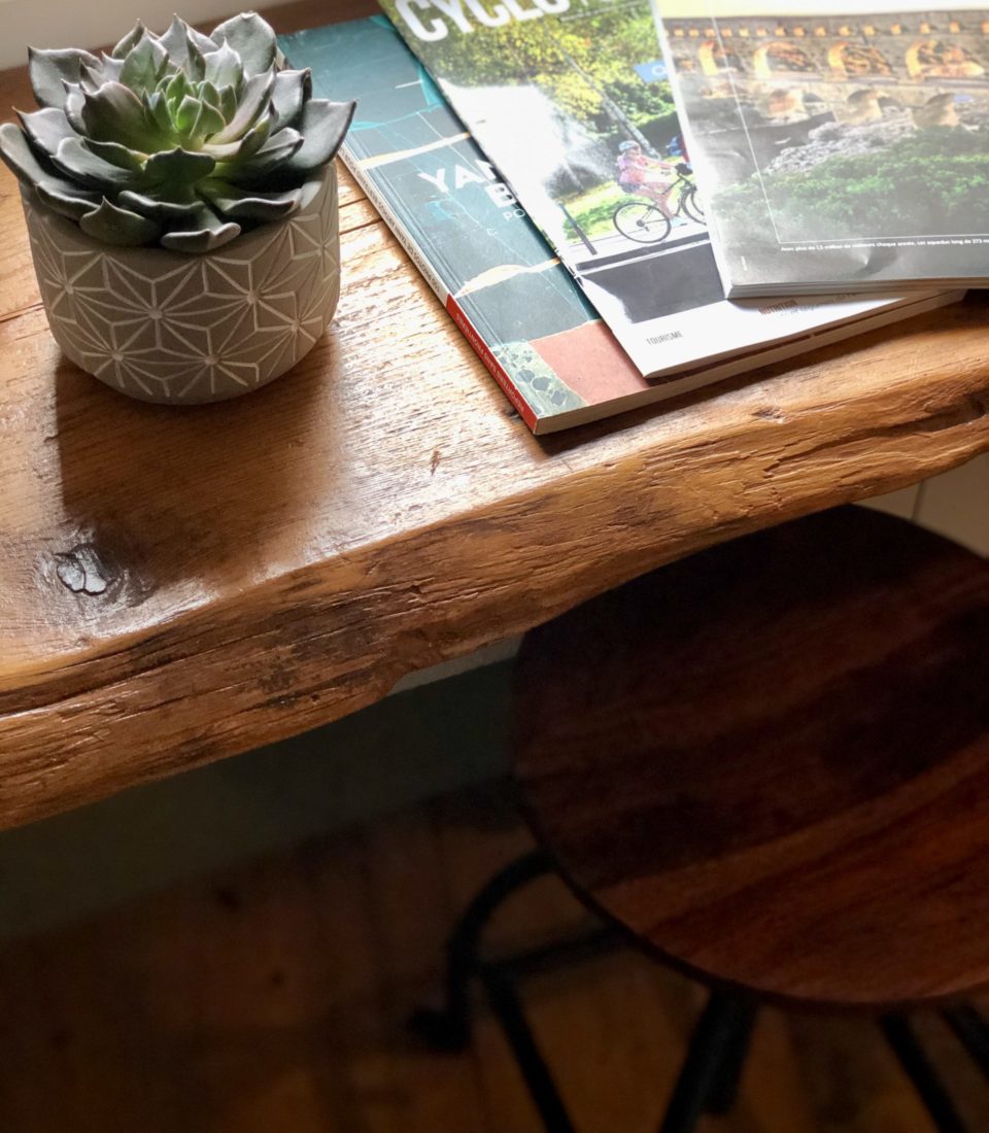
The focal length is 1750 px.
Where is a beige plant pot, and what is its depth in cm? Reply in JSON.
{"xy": [191, 302], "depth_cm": 64.7}
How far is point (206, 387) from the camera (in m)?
0.689
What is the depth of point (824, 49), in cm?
81.6
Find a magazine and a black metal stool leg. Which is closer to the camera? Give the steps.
Magazine: at (491, 238), depth ≈ 75.0 cm
Black metal stool leg: at (468, 959), depth ≈ 109.6 cm
Compare the depths: 75.0 < 109.6
Closer: magazine
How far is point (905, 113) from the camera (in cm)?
78.9
